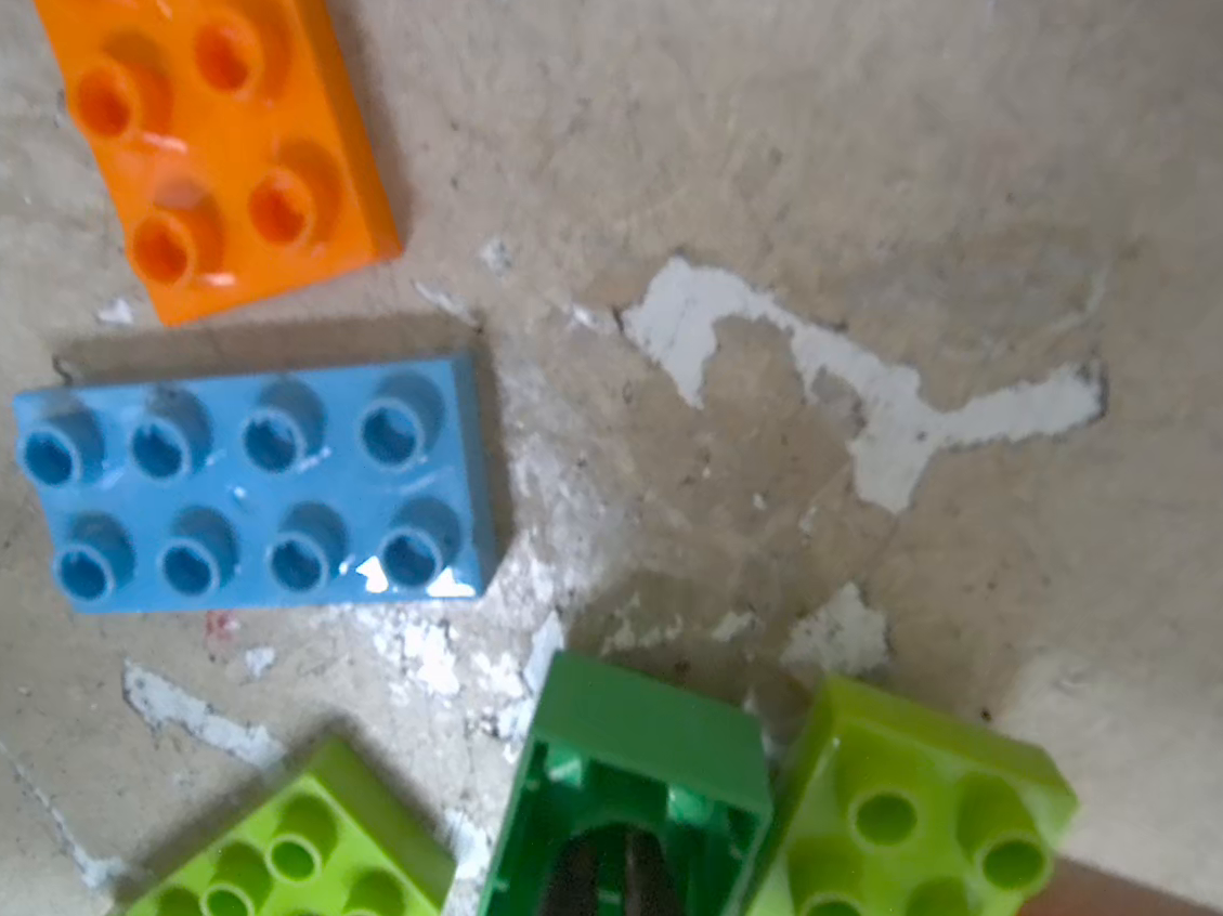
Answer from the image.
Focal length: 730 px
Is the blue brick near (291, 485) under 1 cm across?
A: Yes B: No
B
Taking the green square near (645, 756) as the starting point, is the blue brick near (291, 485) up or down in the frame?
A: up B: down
A
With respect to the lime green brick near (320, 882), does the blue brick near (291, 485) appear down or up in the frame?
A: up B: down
A
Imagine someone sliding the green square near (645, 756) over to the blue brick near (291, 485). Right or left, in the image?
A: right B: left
B
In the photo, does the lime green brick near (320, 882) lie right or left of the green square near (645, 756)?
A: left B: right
A
